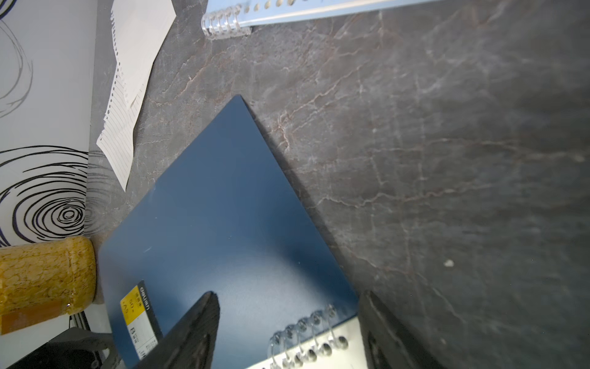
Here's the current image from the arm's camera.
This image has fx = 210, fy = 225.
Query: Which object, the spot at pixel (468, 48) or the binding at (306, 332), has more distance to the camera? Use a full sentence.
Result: Comparing the spot at pixel (468, 48) with the binding at (306, 332), the object at greater depth is the binding at (306, 332).
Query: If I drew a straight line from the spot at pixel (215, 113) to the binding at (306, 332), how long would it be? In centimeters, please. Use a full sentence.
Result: Measured in 3D, the distance from the spot at pixel (215, 113) to the binding at (306, 332) is 15.7 centimeters.
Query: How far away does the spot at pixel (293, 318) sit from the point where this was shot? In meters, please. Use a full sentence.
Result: The z-distance from the camera to the spot at pixel (293, 318) is 0.113 meters.
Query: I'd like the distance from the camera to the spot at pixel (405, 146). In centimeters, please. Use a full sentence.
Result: Measured from the camera, the spot at pixel (405, 146) is 8.8 centimeters away.
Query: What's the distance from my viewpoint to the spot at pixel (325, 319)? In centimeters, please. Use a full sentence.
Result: From the lens, the spot at pixel (325, 319) is about 10.3 centimeters away.
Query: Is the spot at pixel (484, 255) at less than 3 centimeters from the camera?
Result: no
